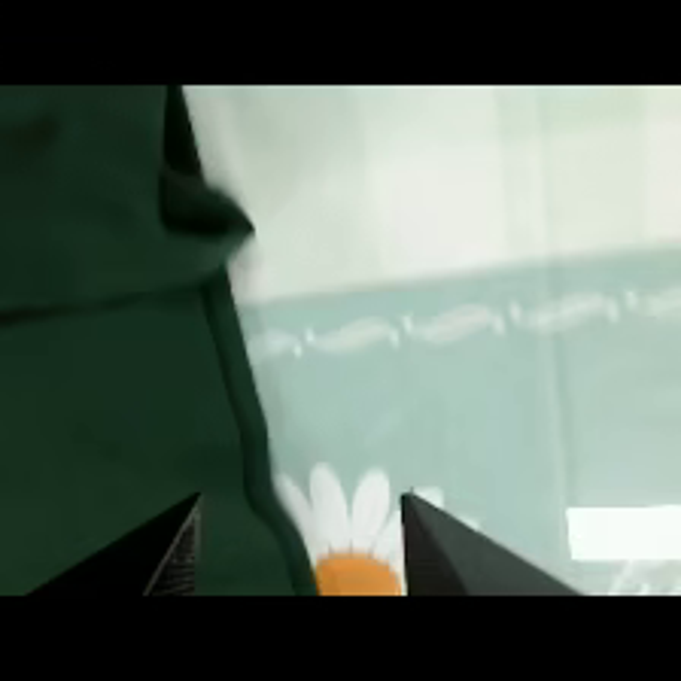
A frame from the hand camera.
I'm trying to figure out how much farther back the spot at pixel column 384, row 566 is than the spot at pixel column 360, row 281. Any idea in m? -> 0.054
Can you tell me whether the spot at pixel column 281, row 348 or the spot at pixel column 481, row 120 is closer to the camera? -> spot at pixel column 481, row 120
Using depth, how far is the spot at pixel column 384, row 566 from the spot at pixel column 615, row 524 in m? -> 0.098
